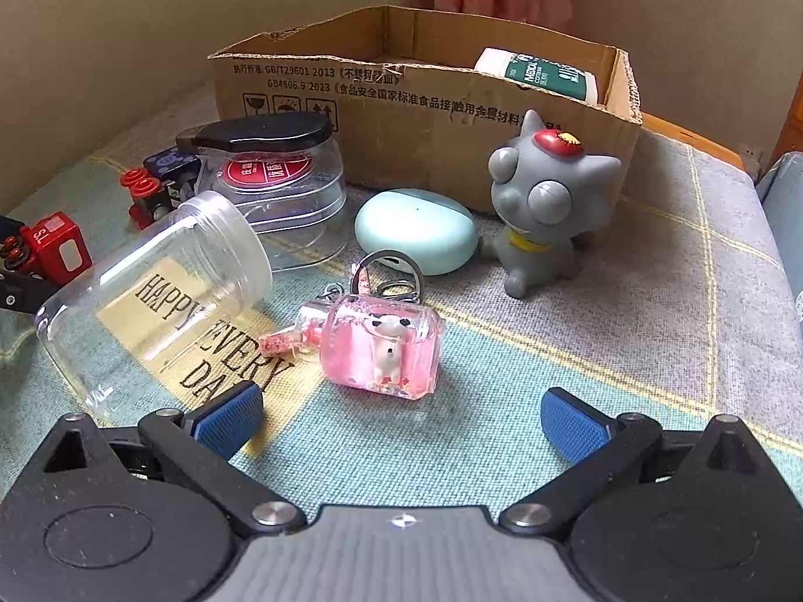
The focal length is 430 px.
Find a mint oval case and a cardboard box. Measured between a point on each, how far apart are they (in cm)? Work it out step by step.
Mint oval case: at (414, 231), depth: about 19.3 cm
Cardboard box: at (417, 106), depth: about 20.3 cm
Difference across the image: about 6.5 cm
Depth difference = 20.3 - 19.3 = 1.0 cm
Total distance = sqrt(difference across the image^2 + depth difference^2) = sqrt(6.5^2 + 1.0^2) = 6.6 cm
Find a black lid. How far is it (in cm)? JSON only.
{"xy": [278, 132], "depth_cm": 19.7}
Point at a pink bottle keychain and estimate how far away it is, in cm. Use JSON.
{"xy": [380, 343], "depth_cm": 13.6}
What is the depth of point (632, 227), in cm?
24.0
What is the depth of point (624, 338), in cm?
17.8
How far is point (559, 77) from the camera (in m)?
0.250
